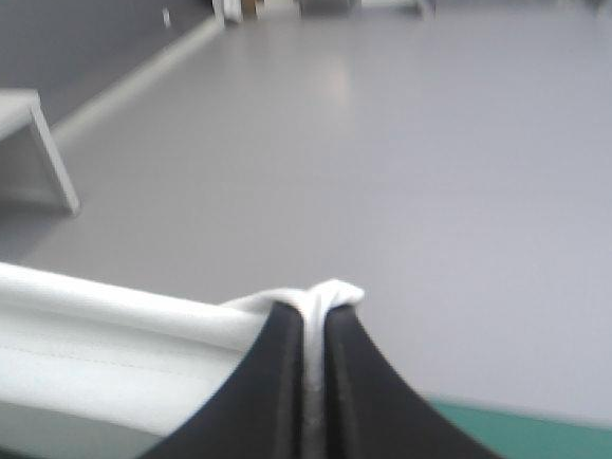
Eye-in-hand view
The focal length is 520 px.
Could you figure out which of the spot at pixel (92, 242) and the spot at pixel (258, 454) is farther away?
A. the spot at pixel (92, 242) B. the spot at pixel (258, 454)
=> A
What's the depth of the spot at pixel (225, 434) in this frame?
A. 4 centimeters B. 7 centimeters C. 14 centimeters
=> B
Estimate depth: the spot at pixel (487, 426).
A. 58 centimeters B. 96 centimeters
=> A
Looking at this photo, what's the depth of the spot at pixel (234, 441)?
A. 4 centimeters B. 11 centimeters C. 7 centimeters
=> C
Q: distance between the spot at pixel (234, 441) and the spot at pixel (28, 133)?
A. 239 centimeters B. 498 centimeters
=> A
